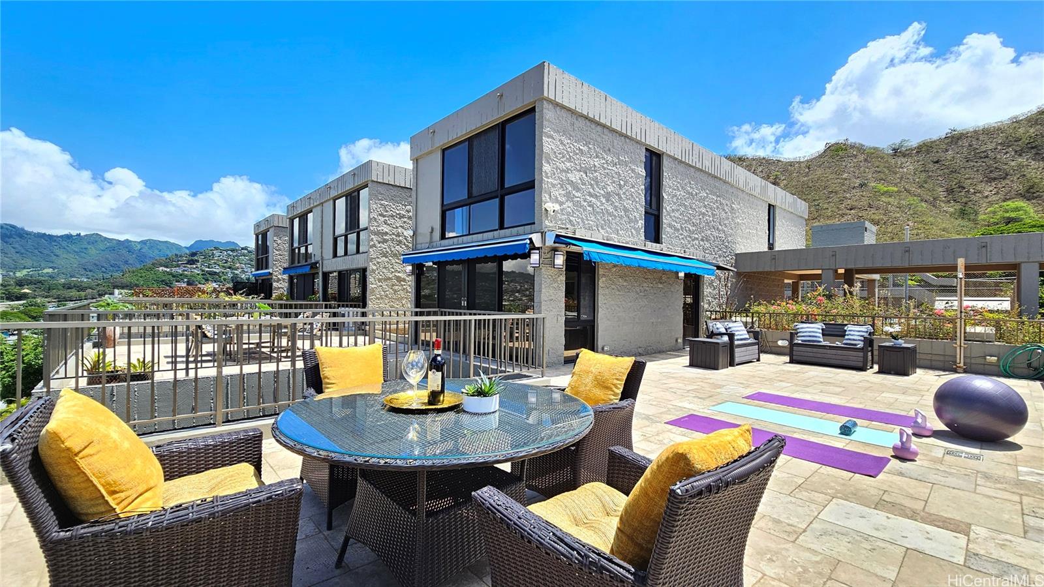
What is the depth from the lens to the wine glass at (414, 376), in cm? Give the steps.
Opposite edges: (424, 353), (412, 404)
Physical span parallel to the image plane ≈ 31.8 cm
Span in the image = √((424 - 412)² + (404 - 353)²) = 52 px
Focal length ≈ 420 px
Distance from the camera = focal length × physical span / span in the image = 420 × 31.8 / 52 = 256.8 cm
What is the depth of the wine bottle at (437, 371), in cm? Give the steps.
Opposite edges: (436, 337), (436, 405)
Physical span parallel to the image plane ≈ 39.9 cm
Span in the image = 405 - 337 = 68 px
Distance from the camera = focal length × physical span / span in the image = 420 × 39.9 / 68 = 246.4 cm
